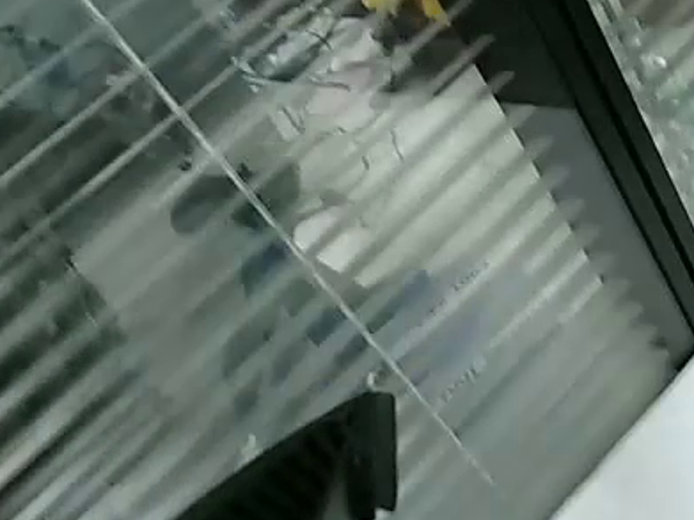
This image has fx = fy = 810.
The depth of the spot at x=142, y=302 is three hundred seventy-five millimetres.
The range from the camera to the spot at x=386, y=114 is four hundred nine millimetres.
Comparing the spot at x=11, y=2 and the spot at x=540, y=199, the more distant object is the spot at x=540, y=199.
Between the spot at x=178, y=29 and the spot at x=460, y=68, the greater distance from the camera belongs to the spot at x=460, y=68.
